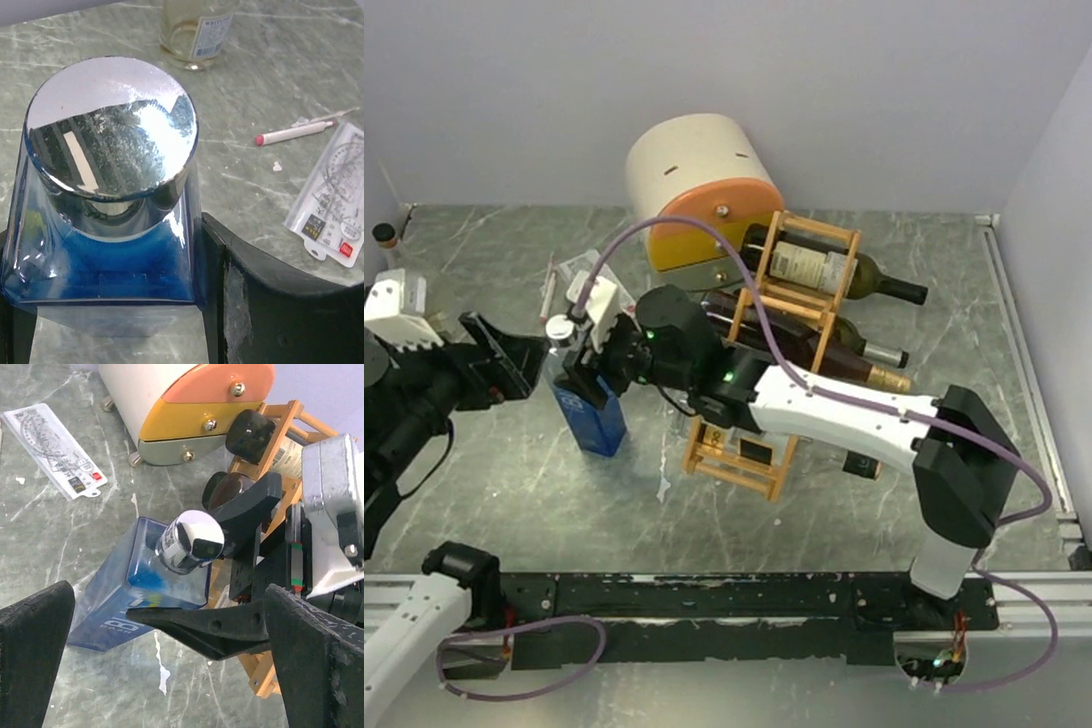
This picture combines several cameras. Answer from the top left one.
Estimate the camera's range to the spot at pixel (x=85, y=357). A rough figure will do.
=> 32 cm
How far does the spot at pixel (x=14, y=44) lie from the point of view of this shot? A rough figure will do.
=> 45 cm
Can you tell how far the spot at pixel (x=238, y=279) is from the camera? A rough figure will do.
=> 9 cm
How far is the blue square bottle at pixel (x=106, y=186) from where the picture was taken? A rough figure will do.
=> 7 cm
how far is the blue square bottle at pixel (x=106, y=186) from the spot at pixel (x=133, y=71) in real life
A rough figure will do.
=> 3 cm
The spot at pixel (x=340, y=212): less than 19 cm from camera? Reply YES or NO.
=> NO
